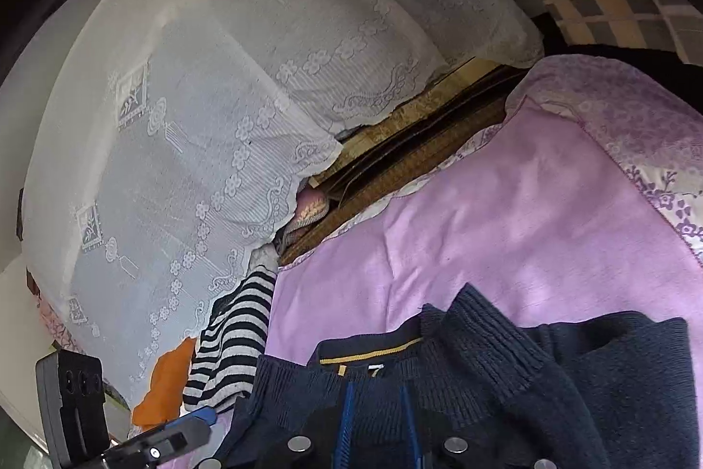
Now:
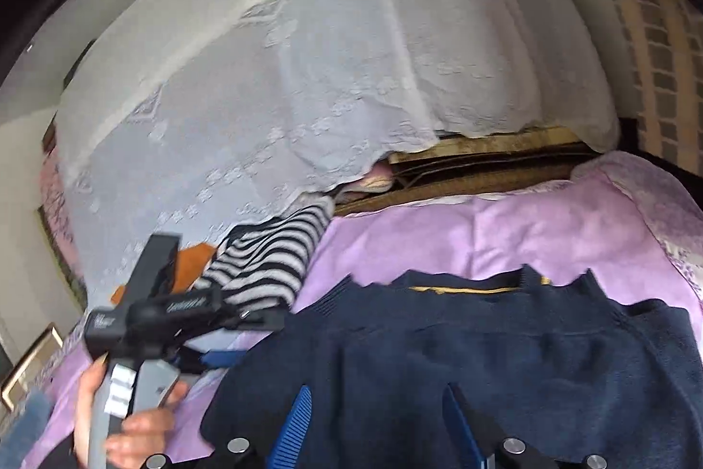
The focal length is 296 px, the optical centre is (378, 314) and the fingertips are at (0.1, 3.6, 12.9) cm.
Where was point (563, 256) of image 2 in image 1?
[495, 250]
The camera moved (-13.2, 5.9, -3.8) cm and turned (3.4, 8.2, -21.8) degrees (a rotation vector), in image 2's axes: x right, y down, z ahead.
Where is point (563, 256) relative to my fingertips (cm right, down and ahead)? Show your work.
Match in image 1: (495, 250)
Lens distortion: too large to triangulate
Depth ≈ 27.1 cm
Right of the camera ≈ 20.1 cm
Down from the camera ≈ -6.3 cm
Offset = (right, down, depth) − fingertips = (20.1, -6.3, 27.1) − (0.1, 3.6, 12.9) = (20.0, -9.9, 14.2) cm
Between the fingers? no
